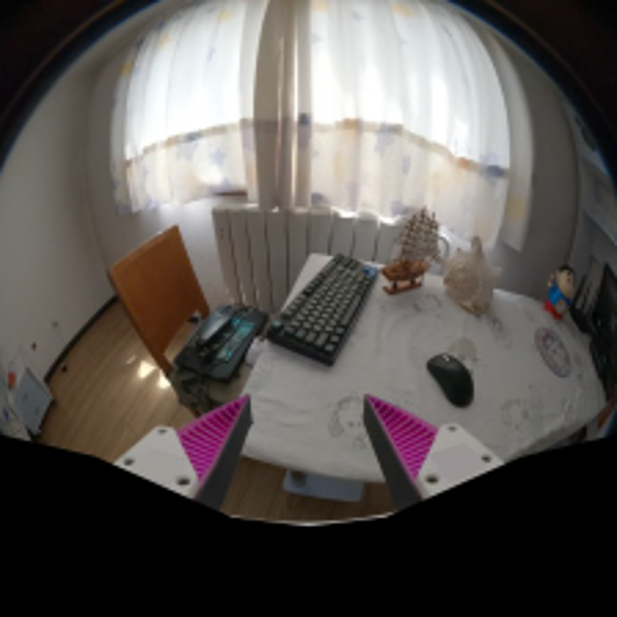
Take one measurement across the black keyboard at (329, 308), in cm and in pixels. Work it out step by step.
Physical span ≈ 12.9 cm
Edge pixels: (299, 293), (353, 321)
Apparent span = √((353 − 299)² + (321 − 293)²) = 61 px
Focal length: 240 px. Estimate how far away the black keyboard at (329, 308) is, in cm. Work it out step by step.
Depth = focal length × physical span ÷ apparent span = 240 × 12.9 ÷ 61 = 50.8 cm
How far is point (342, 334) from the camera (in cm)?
45.2
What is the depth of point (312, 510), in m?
0.740
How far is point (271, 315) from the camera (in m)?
1.216
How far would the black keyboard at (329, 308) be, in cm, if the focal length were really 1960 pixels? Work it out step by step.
Depth = focal length × physical span ÷ apparent span = 1960 × 12.9 ÷ 61 = 414.5 cm
